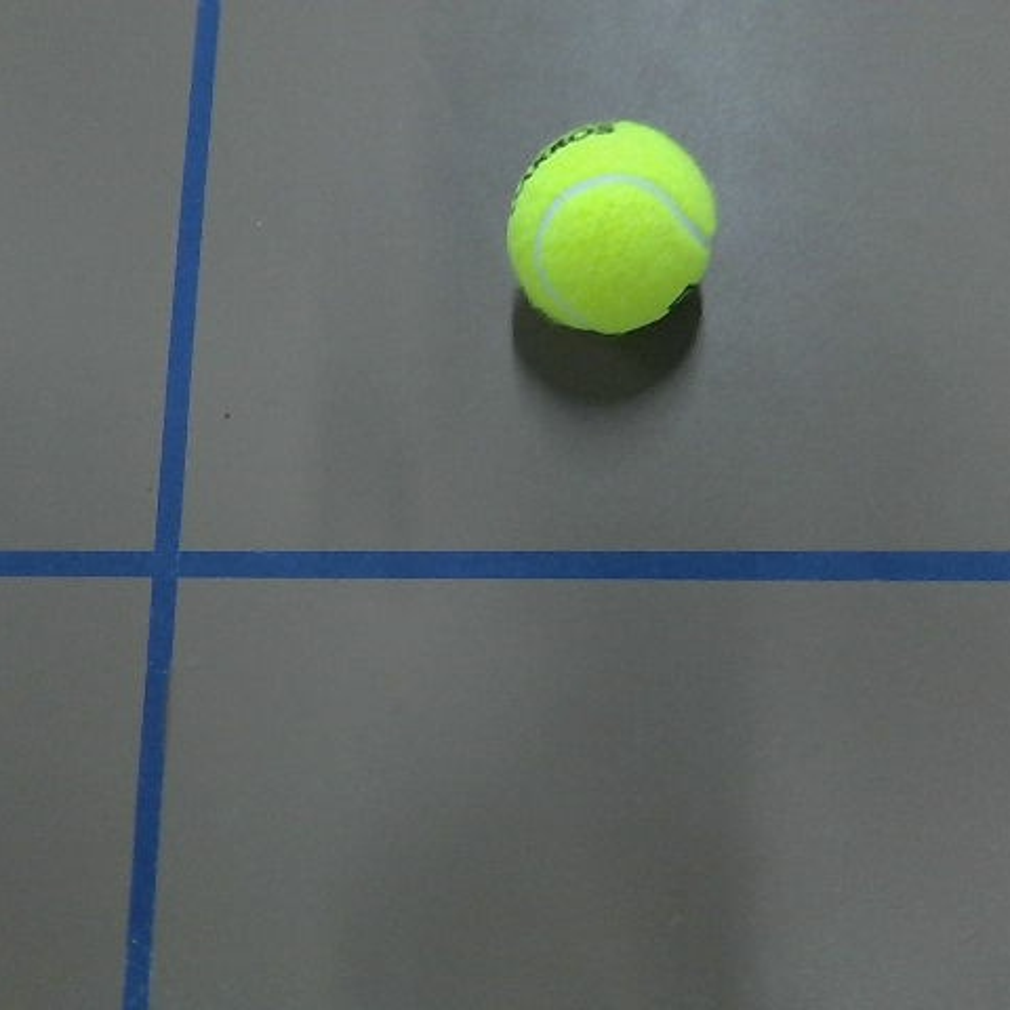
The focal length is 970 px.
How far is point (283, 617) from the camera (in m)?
0.357
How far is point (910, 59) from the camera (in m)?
0.351
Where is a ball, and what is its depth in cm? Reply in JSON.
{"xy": [615, 205], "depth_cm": 29.5}
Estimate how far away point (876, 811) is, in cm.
31.7
